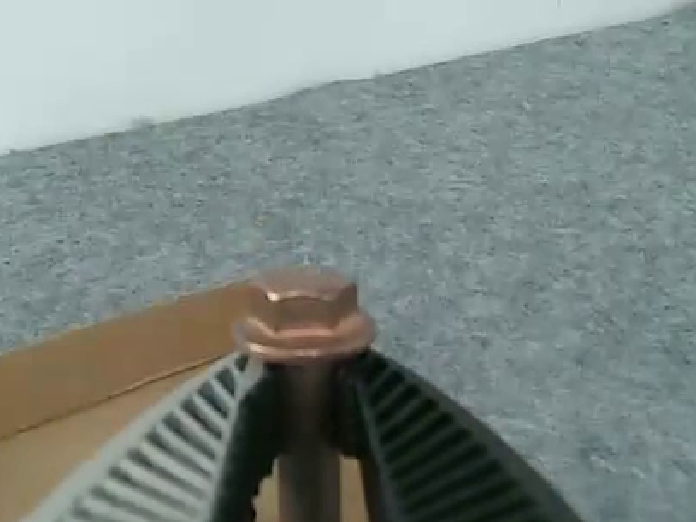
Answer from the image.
Query: Identify whichever of point (x=500, y=269) and the copper bolt seen at (x=305, y=326) lies farther from the camera.
Result: point (x=500, y=269)
Query: Which is farther away in this picture, point (x=301, y=154) or point (x=553, y=310)?
Result: point (x=301, y=154)
Query: What's the distance from my viewpoint to point (x=115, y=392)?
Result: about 28.0 cm
Query: Of point (x=474, y=60) and point (x=503, y=163), which lies nearer to the camera?
Result: point (x=503, y=163)
Query: what is distance of point (x=279, y=57) to the camera
Result: about 44.3 cm
Query: What's the as-the-crow-flies distance from the copper bolt seen at (x=305, y=326) to point (x=279, y=57)?
Result: about 36.5 cm
